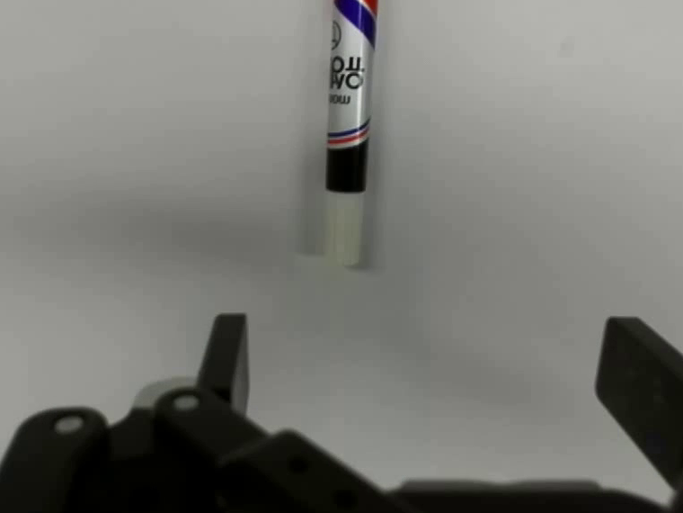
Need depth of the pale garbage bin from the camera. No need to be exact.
I don't see any pale garbage bin in this image.

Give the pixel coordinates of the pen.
[349, 106]

